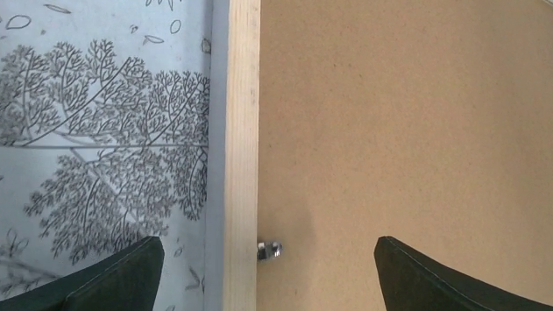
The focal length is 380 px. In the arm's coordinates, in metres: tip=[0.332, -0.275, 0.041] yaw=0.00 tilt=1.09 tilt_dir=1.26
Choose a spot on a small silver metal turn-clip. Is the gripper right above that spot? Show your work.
Small silver metal turn-clip: at (267, 250)
Where the gripper would land: (249, 240)
Error right in the image: about 0.013 m
Error up in the image: about -0.004 m
Image right, in the arm's axes = (cos(yaw), sin(yaw)) = (cos(0.00), sin(0.00)) = (1.000, 0.000)
Image up, in the arm's axes = (-sin(yaw), cos(yaw)) = (0.000, 1.000)
Move = error right * image right + error up * image up = 0.013 * (1.000, 0.000) + (-0.004) * (0.000, 1.000) = (0.013, -0.004) m
New position = tip + move = (0.332, -0.275) + (0.013, -0.004) = (0.345, -0.279) m
Distance to move = sqrt(0.013^2 + (-0.004)^2) = 0.014 m
Lined up (within 0.02 m)? 0.014 < 0.02, so yes
